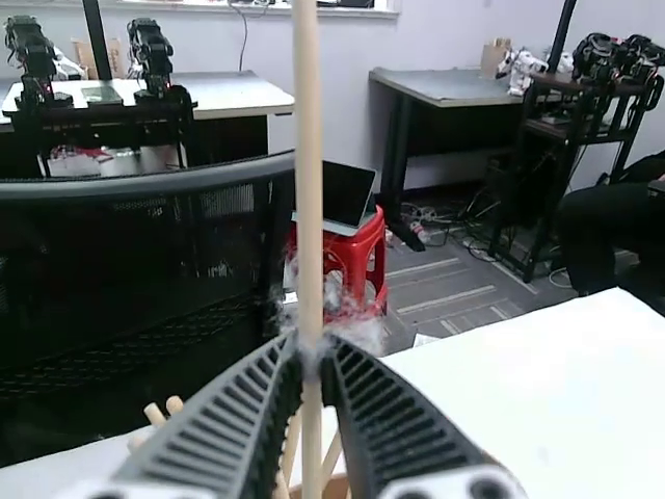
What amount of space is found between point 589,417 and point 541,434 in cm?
5.6

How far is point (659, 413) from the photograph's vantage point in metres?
0.459

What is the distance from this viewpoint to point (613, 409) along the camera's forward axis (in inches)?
18.27

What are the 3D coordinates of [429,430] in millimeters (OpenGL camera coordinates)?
(18, -34, -90)

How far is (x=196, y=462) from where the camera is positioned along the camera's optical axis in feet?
0.270

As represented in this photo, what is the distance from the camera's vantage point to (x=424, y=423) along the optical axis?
9.2 cm

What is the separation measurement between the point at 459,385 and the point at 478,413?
38mm

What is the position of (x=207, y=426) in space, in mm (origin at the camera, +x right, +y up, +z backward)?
(-24, -33, -89)

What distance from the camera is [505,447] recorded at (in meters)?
0.430

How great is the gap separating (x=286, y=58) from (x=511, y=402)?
1.814m

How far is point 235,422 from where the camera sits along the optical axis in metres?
0.091

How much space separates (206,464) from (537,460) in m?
0.420

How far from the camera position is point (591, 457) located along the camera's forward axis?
16.53 inches

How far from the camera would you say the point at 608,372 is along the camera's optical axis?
50.6 centimetres

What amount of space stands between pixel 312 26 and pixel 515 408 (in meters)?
0.452

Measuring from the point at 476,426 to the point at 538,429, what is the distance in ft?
0.190

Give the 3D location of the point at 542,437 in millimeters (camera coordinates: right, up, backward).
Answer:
(195, -173, -439)

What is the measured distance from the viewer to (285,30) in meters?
1.917
